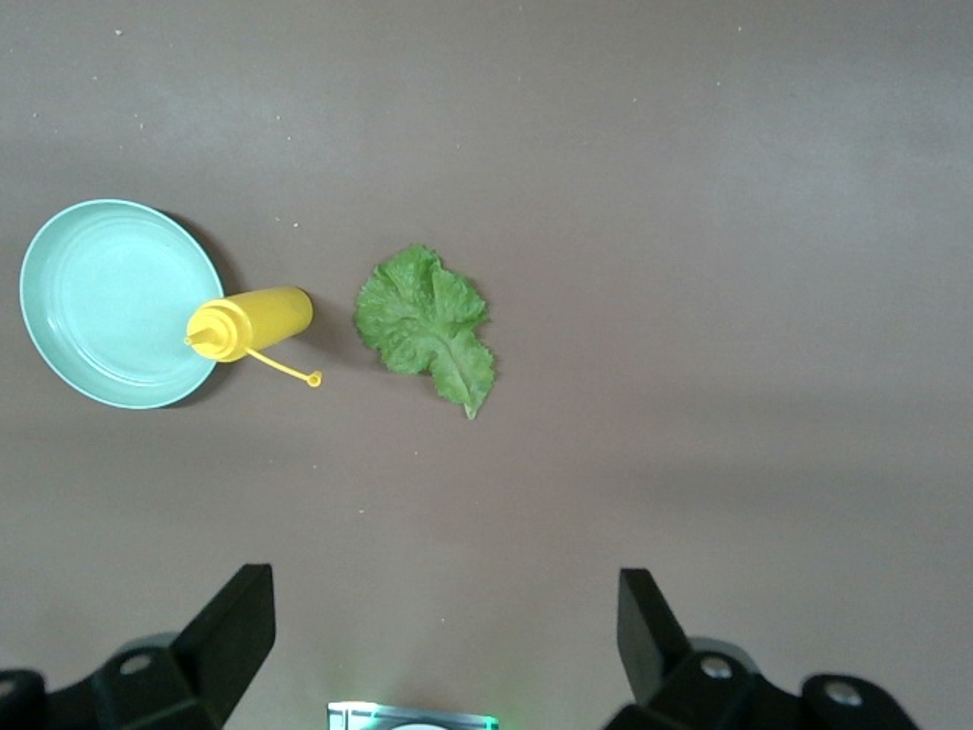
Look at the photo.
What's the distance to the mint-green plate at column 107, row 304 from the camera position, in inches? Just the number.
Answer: 22.6
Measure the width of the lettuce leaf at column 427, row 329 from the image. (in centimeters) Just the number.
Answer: 10.6
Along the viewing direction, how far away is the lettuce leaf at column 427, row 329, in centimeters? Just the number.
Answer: 55.4
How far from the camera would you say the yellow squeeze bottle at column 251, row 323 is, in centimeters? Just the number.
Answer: 44.7
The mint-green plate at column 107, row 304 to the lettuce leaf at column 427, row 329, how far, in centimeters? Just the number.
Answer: 31.9
